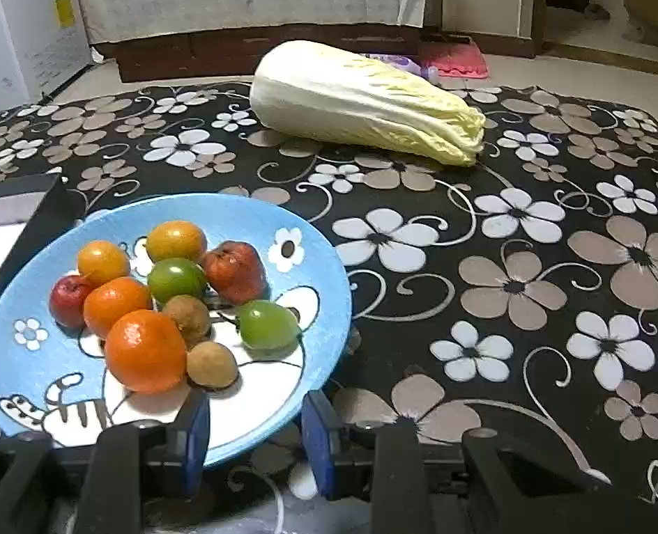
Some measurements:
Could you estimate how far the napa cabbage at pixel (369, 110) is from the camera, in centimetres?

Depth: 41.0 centimetres.

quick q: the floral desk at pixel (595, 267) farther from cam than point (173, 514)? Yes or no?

Yes

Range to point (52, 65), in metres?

It's about 1.817 metres away.

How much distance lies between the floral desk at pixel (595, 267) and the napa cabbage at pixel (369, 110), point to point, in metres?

That's roughly 0.214 metres.

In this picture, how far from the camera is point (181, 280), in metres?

0.283 metres or so.

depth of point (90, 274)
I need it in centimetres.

About 28.9 centimetres.

